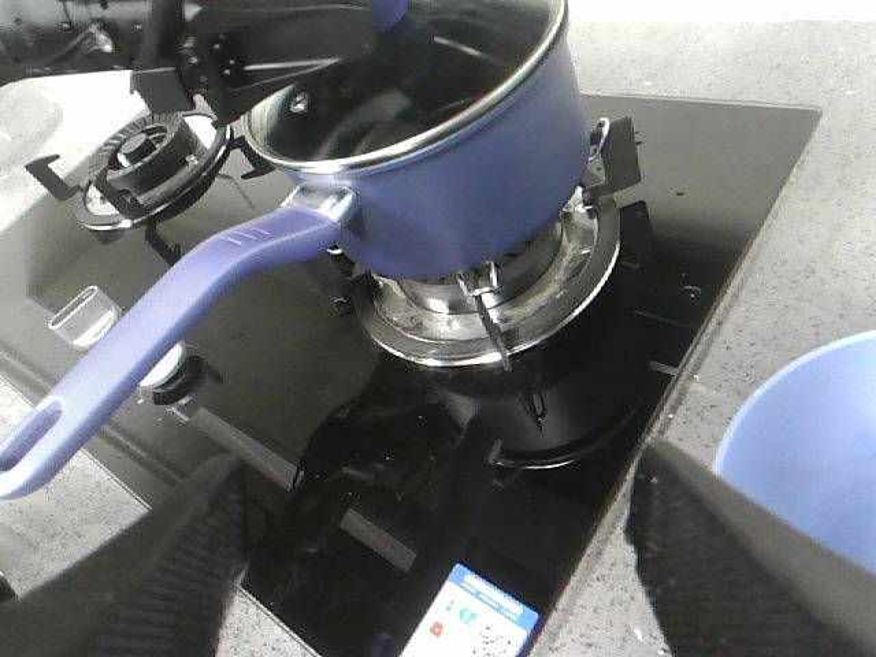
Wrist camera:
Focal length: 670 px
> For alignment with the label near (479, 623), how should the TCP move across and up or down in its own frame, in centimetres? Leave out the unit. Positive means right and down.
1.7, 15.9
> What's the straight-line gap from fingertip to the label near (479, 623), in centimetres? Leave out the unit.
20.5
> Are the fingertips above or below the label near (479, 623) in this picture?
above
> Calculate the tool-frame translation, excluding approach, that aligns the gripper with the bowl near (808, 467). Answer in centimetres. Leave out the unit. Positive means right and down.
14.4, 7.8
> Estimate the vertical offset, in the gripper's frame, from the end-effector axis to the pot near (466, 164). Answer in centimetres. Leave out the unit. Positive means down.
-3.0
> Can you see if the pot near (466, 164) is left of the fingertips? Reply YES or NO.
NO
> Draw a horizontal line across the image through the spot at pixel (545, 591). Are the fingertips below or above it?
above
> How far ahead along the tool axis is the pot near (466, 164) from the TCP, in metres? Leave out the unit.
0.195
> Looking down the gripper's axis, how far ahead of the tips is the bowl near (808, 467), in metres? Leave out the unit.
0.125
